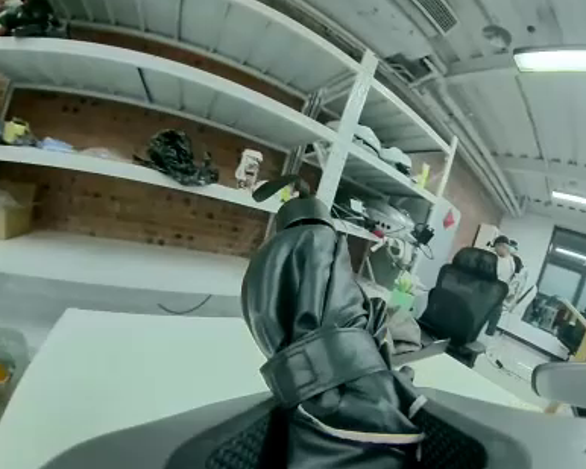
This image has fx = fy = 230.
(1) Find the depth of pixel (275,111). Report lengths in m. Roughly is fine. Digits only.
Solution: 1.0
(2) How much deeper does pixel (275,134) sit in the image than the umbrella at (331,378) in m? Roughly is fine. Digits only.
Solution: 1.3
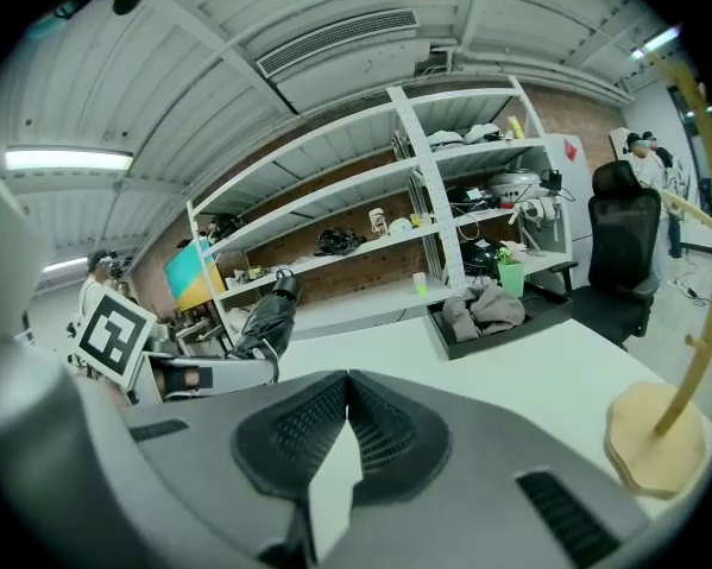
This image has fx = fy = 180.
(3) Find the depth of the umbrella at (264,324). Report lengths in m. Roughly is fine. Digits only.
Solution: 0.2
